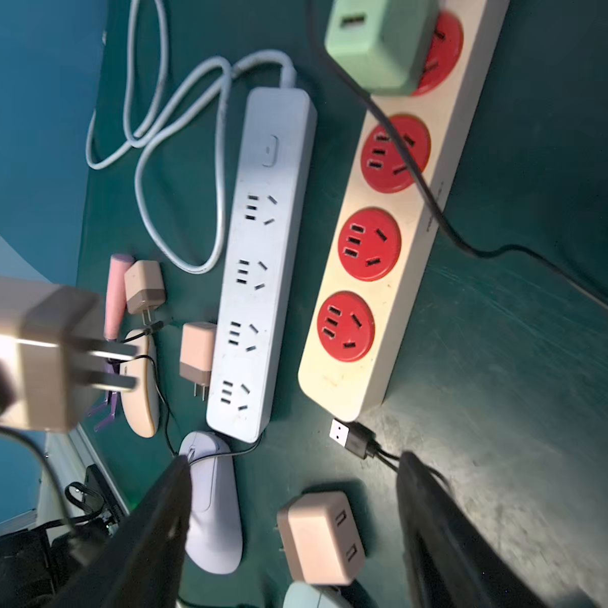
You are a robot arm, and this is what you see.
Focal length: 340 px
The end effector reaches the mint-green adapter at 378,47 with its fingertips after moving 0.031 meters to the right, 0.106 meters up and 0.098 meters forward.
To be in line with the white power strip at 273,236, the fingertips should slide 0.015 meters to the left.
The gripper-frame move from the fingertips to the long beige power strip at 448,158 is 0.071 meters to the right, 0.066 meters up and 0.108 meters forward.
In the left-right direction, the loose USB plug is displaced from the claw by 0.031 meters to the right.
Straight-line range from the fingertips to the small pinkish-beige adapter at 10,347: 0.084 meters.
